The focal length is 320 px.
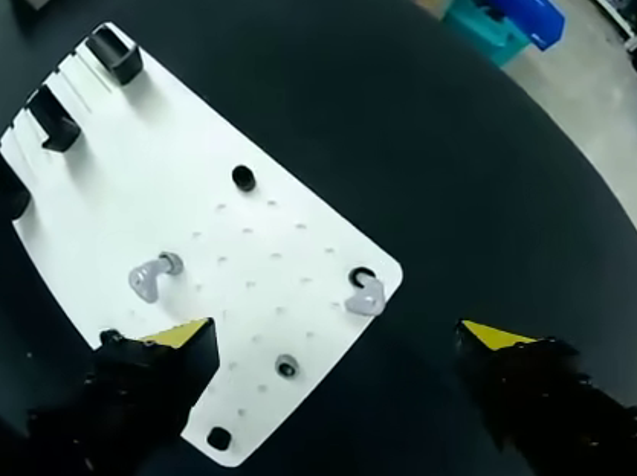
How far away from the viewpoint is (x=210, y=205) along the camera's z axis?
0.167m

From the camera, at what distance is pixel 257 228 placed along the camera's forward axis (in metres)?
0.168

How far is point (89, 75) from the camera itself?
171mm

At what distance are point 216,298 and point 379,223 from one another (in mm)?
99

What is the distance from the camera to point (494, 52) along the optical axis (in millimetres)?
779

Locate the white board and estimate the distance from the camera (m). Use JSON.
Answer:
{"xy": [255, 266], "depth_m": 0.165}

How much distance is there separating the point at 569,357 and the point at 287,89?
198 mm

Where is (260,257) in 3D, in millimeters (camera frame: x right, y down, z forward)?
(-30, 10, 166)

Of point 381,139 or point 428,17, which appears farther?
point 428,17

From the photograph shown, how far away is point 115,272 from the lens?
0.158 meters

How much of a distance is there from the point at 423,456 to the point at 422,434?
0.019 metres

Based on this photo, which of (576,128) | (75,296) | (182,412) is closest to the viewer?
(182,412)

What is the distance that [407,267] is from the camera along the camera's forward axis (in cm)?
17.8

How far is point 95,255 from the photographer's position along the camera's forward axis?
0.158 meters

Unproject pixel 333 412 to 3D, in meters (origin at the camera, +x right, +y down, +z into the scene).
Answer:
(0.007, 0.100, 0.164)

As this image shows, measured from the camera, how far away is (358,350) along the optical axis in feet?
0.557

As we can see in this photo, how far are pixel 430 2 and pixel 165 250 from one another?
0.721 m
